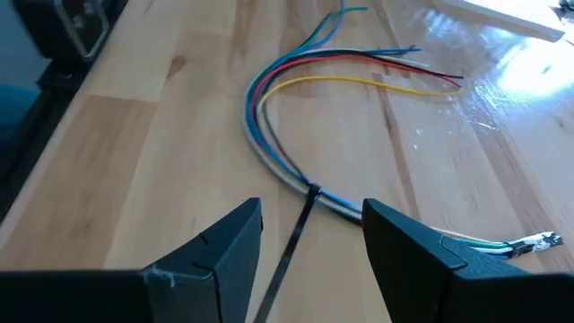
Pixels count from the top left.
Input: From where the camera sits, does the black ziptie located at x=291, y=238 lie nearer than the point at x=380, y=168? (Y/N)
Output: Y
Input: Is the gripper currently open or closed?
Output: It is open.
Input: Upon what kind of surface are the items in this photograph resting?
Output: They are resting on a light-coloured wooden surface with a visible grain.
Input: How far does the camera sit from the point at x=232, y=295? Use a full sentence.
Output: The image puts the point at x=232, y=295 at a depth of 6.7 cm.
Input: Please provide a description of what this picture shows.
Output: A bundle of multicoloured wires bound with a black cable tie lies on a wooden surface, with two dark gripper fingers visible in the foreground.
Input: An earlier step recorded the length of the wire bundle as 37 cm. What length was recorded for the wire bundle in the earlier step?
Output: 37 cm
